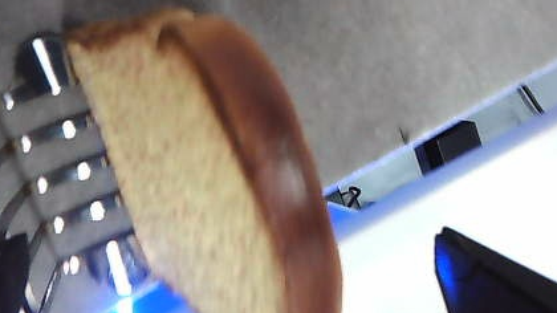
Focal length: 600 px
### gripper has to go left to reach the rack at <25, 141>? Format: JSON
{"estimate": true}

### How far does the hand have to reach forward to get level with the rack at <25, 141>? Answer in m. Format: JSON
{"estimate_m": 0.122}

